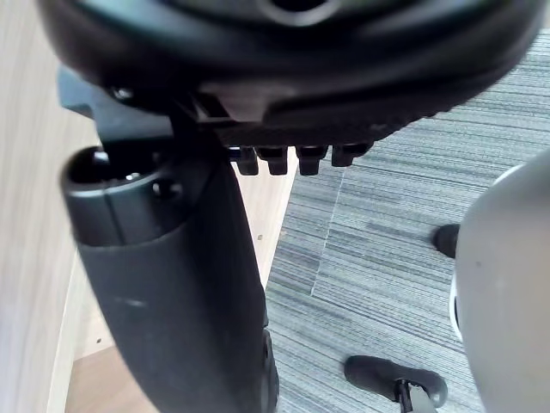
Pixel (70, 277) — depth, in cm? 21.9 cm
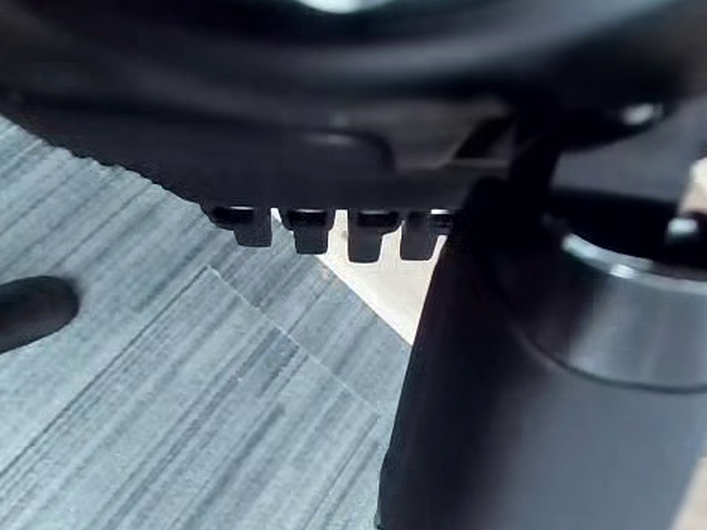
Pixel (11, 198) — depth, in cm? 49.3 cm
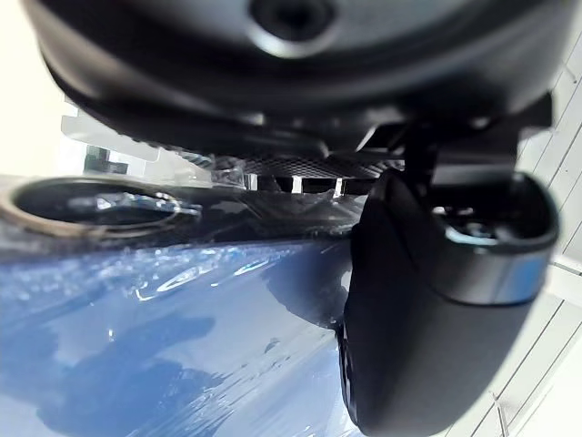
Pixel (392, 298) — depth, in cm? 5.6 cm
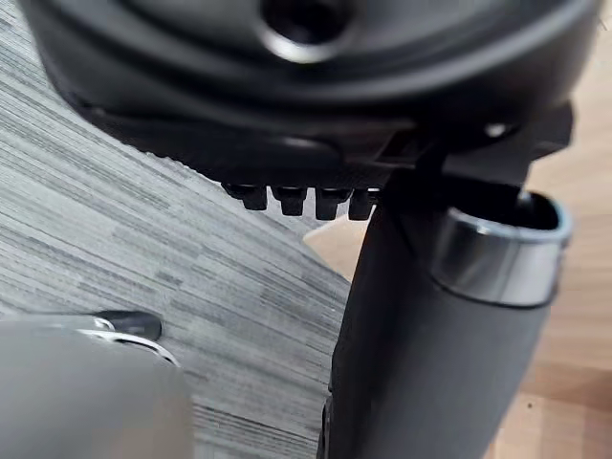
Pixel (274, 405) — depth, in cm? 60.9 cm
